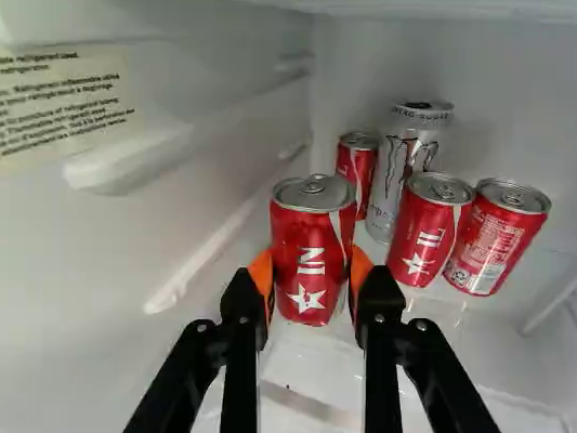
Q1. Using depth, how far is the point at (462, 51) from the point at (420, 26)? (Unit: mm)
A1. Close to 52 millimeters.

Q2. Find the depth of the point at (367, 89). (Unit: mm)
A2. The point at (367, 89) sits about 307 millimeters away.

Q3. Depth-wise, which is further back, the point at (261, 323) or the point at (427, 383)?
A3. The point at (261, 323) is the more distant one.

